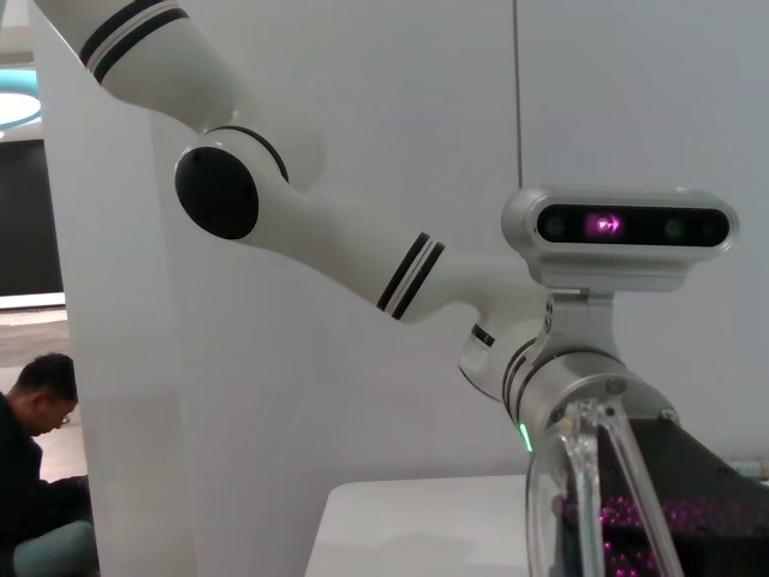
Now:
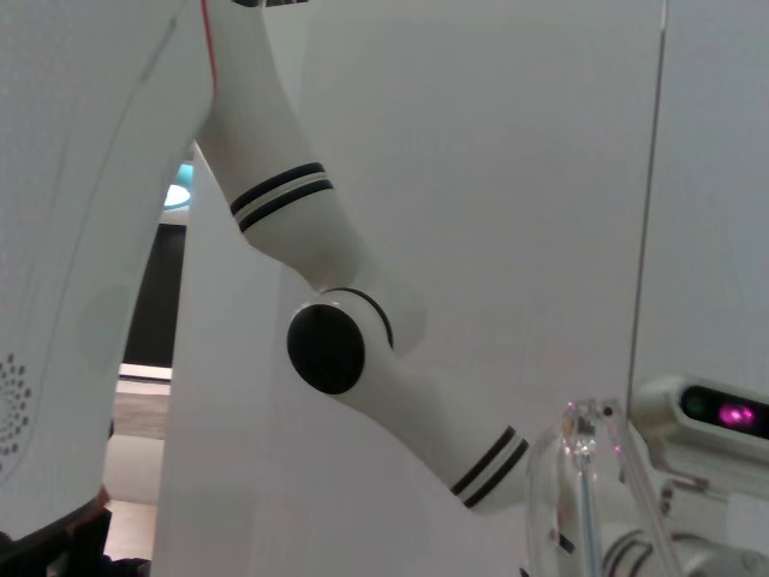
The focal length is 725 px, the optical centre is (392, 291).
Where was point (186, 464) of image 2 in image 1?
[101, 372]
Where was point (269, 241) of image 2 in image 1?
[130, 86]
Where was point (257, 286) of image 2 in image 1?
[135, 178]
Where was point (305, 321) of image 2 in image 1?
[188, 167]
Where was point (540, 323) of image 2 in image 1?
[432, 156]
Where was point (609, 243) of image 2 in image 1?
[488, 62]
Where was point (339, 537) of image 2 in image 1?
[270, 399]
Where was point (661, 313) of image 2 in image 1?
[546, 125]
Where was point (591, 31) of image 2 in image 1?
out of view
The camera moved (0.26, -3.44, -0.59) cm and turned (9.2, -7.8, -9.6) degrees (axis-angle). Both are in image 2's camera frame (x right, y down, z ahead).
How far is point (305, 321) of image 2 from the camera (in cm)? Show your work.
Same point in image 1: (188, 167)
Lens distortion: small
With the camera's turn undone = (188, 167) rotated by (-9.2, 7.8, 9.6) degrees = (306, 263)
Parallax in y = 263 - 321 = -58 px
Pixels from centre = 263 - 291 = -28 px
Depth = (focal length · move down - pixels from centre · move ahead) / parallax = (725 · (-3.44) - (-28) · (-0.59)) / (-58) = (-2494 - 16.52) / (-58) = -2510.52 / (-58) = 43.3 cm
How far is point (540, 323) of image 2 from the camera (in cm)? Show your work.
Same point in image 1: (432, 156)
Lens distortion: small
With the camera's turn undone = (432, 156) rotated by (-9.2, 7.8, 9.6) degrees = (543, 289)
Parallax in y = 289 - 323 = -34 px
Pixels from centre = 289 - 291 = -2 px
Depth = (focal length · move down - pixels from centre · move ahead) / parallax = (725 · (-3.44) - (-2) · (-0.59)) / (-34) = (-2494 - 1.18) / (-34) = -2495.18 / (-34) = 73.4 cm
